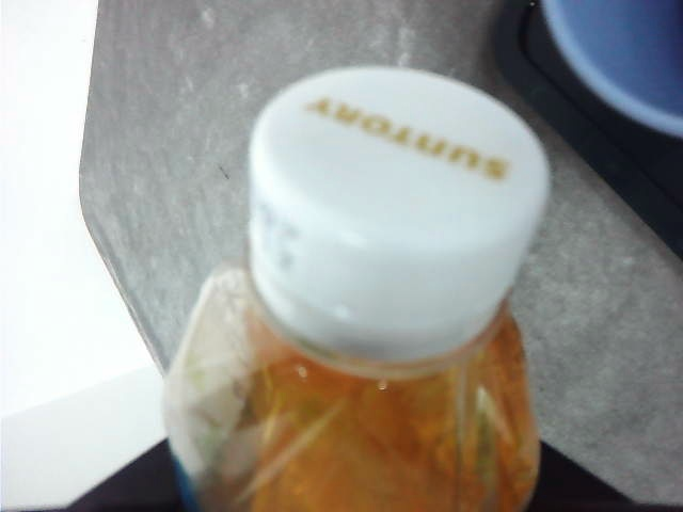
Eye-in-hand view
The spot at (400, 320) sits 248 mm from the camera.
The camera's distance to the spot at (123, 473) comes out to 74 mm.
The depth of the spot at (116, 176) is 605 mm.
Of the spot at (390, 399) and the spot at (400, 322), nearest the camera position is the spot at (390, 399).
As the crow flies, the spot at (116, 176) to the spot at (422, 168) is 530 mm.
